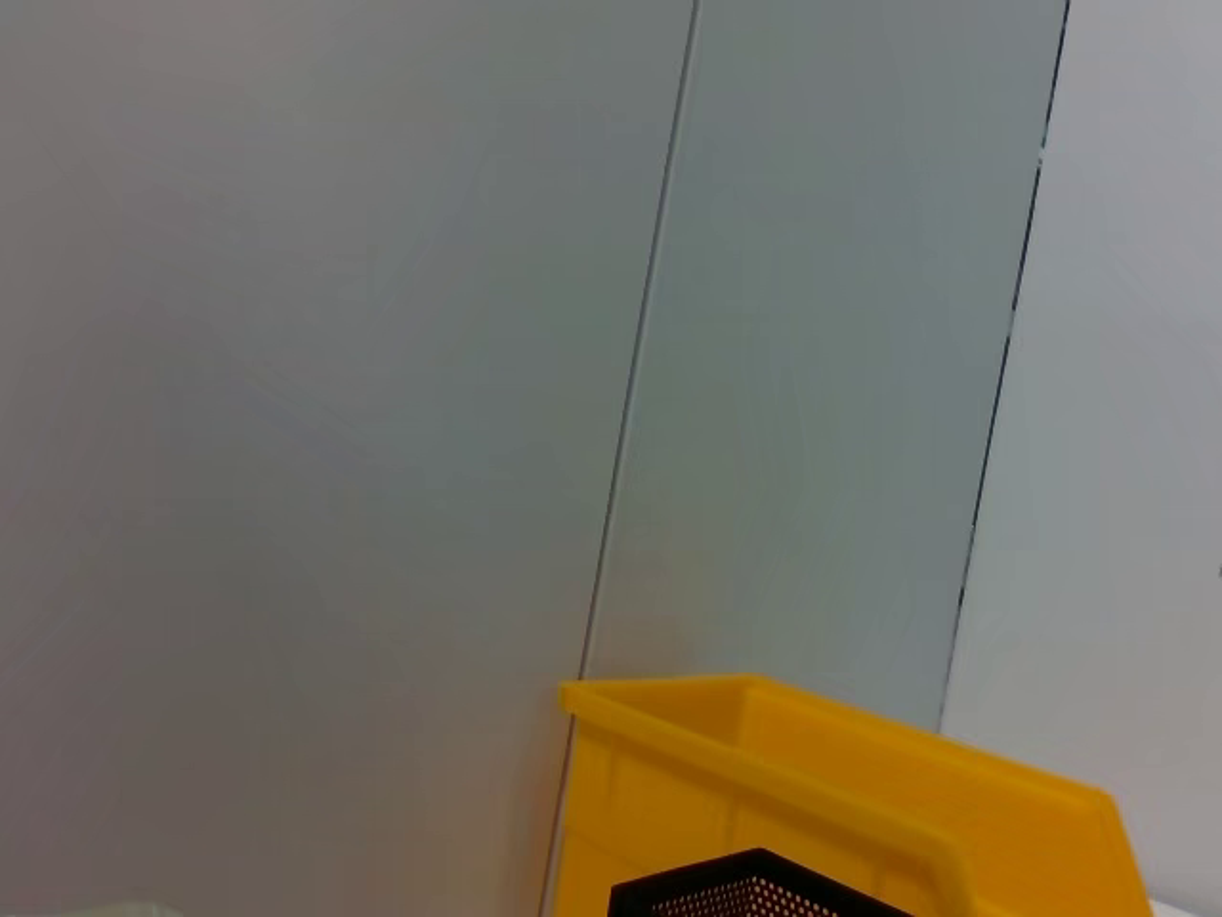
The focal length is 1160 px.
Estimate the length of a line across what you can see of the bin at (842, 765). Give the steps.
True size ≈ 22.0 cm
Edge pixels: (568, 796), (1108, 796)
Apparent size = 1108 - 568 = 540 px
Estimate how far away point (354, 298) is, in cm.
41.4
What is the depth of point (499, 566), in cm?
48.4
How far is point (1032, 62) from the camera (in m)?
0.798
